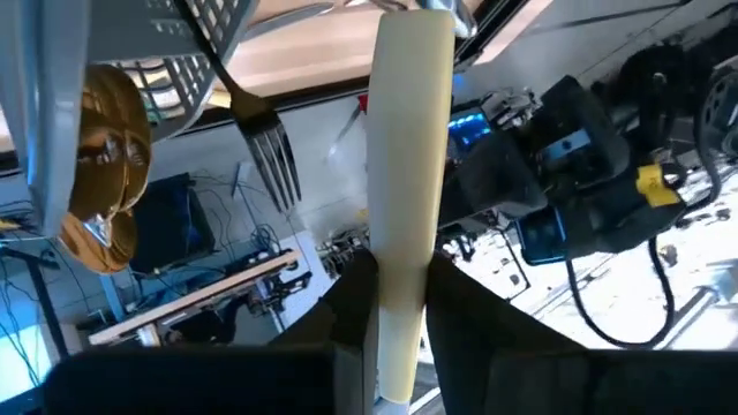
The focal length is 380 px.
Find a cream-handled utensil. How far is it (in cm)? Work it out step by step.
Pixel: (406, 173)
Edges: (367, 209), (439, 214)
Size in the image = √((439 - 367)² + (214 - 209)²) = 72 px
True size ≈ 1.8 cm
Distance from the camera = focal length × true size / size in the image = 380 × 1.8 / 72 = 9.5 cm
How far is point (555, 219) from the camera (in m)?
0.281
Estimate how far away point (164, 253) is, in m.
2.185
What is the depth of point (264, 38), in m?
0.393
